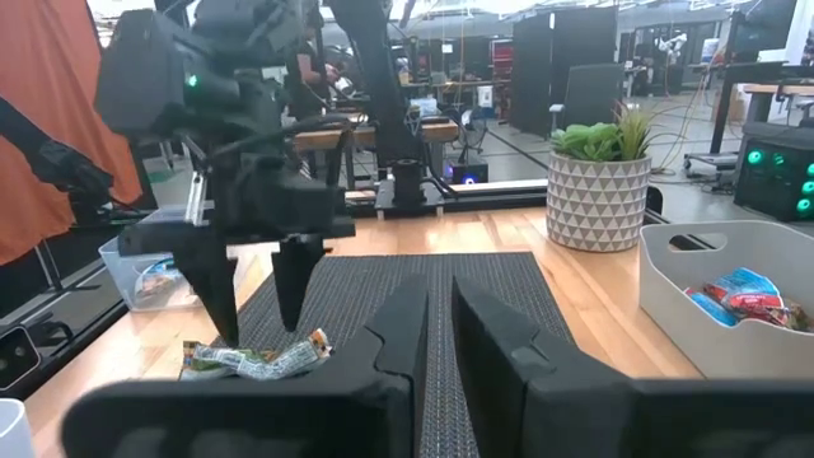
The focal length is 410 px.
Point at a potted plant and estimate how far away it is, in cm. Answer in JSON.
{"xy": [600, 159], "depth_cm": 53.8}
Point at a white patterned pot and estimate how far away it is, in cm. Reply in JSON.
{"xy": [598, 190], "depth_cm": 52.9}
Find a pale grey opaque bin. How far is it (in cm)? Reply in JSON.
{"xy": [753, 350], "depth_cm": 27.7}
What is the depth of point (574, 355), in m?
0.065
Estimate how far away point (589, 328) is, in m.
0.404
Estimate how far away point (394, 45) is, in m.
0.591
